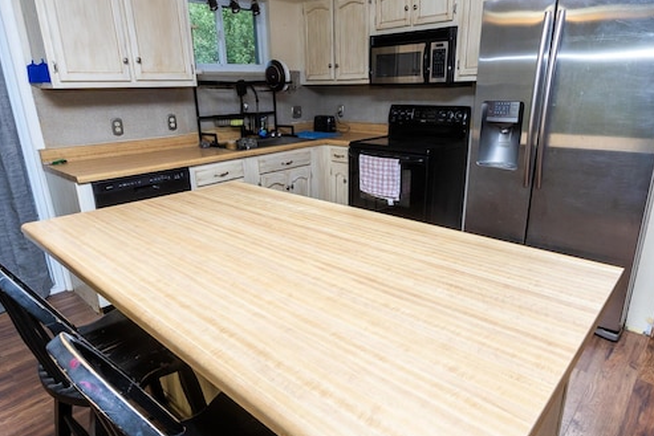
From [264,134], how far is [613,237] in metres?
2.73

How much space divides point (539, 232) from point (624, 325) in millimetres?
713

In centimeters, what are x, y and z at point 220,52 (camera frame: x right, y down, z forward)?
(-92, -144, 363)

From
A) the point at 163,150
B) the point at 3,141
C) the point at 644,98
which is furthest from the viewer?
the point at 163,150

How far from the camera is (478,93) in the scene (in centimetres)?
253

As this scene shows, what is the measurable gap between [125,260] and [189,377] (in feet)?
1.37

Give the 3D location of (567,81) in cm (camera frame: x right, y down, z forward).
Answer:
(126, -72, 218)

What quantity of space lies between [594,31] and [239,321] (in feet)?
7.31

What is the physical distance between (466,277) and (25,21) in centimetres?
304

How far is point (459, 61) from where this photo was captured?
307 cm

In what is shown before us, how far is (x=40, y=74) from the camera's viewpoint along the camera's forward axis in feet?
8.36

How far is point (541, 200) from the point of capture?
2416 mm

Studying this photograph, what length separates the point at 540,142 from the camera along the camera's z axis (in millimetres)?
2320

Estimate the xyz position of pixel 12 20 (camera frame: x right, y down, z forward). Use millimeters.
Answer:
(-1953, -1228, 2600)

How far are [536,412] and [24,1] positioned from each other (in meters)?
3.29

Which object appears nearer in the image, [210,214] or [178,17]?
[210,214]

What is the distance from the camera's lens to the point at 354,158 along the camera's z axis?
341 centimetres

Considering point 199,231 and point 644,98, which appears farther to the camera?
point 644,98

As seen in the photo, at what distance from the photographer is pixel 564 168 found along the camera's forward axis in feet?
7.54

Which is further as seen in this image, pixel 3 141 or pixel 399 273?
pixel 3 141

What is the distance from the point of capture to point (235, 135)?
3.72 meters

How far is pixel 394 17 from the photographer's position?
3351 millimetres

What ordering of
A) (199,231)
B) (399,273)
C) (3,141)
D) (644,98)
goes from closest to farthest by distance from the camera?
1. (399,273)
2. (199,231)
3. (644,98)
4. (3,141)
